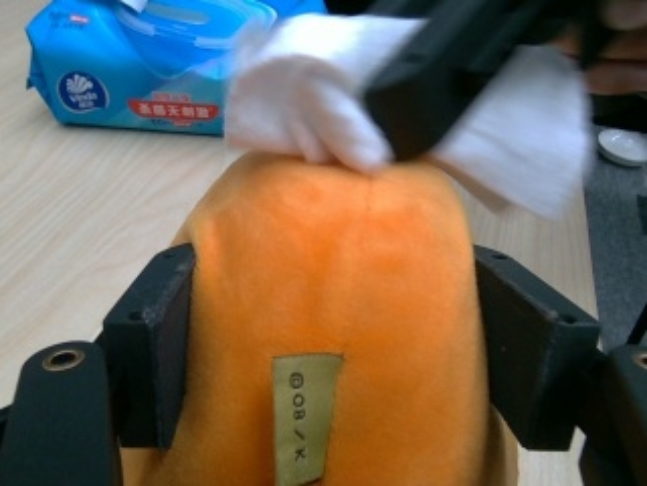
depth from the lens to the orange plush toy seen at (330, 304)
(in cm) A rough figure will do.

7 centimeters.

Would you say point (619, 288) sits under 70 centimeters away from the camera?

Nope.

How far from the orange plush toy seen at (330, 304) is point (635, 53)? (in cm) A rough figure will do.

15 centimeters.

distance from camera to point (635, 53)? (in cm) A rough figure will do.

15 centimeters.

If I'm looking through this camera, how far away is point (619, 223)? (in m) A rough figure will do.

1.26 meters.

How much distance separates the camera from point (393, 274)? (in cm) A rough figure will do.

8 centimeters.

